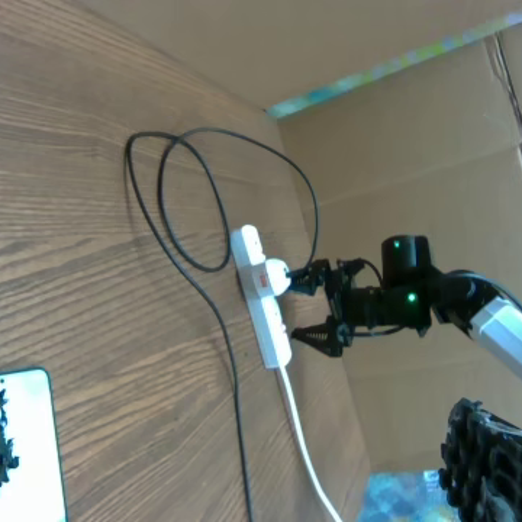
> Going 3.9 inches along the direction the fingers point: short of the phone still?
Yep.
> how much do we translate the arm in the plane at right angles to the fingers to target the phone
(Unit: inches)
Left: 5.0 inches / down: 7.5 inches.
